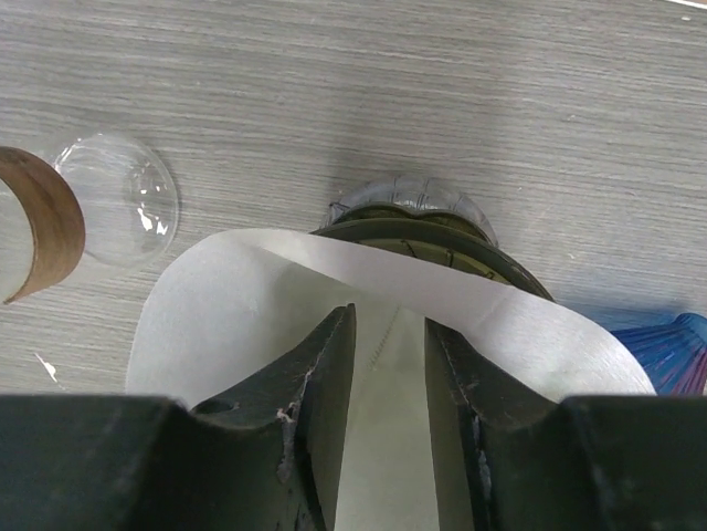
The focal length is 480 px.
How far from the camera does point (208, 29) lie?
27.8 centimetres

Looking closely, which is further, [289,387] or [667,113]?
[667,113]

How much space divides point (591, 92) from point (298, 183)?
0.578 feet

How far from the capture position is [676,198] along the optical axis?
26.2cm

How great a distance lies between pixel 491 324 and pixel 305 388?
1.83 inches

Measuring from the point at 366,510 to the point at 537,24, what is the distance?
0.25 m

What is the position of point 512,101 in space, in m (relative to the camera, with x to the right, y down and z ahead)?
(0.090, -0.093, 0.263)

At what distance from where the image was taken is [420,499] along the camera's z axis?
0.454 feet

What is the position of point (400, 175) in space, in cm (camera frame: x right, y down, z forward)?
(2.8, -5.3, 28.2)

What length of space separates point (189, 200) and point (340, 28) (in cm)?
13.7

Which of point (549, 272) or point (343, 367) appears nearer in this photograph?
point (343, 367)

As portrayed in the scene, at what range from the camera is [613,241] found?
0.27m

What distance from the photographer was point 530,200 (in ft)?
0.90

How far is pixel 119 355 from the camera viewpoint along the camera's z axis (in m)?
0.34

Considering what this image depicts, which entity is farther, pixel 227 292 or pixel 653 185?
pixel 653 185

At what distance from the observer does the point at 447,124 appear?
0.889ft

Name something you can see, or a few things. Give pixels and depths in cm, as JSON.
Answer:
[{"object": "white paper coffee filter", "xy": [224, 310], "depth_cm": 12.0}, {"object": "dark dripper", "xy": [445, 238], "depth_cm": 12.5}]

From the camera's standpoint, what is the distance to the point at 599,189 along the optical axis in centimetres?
26.7
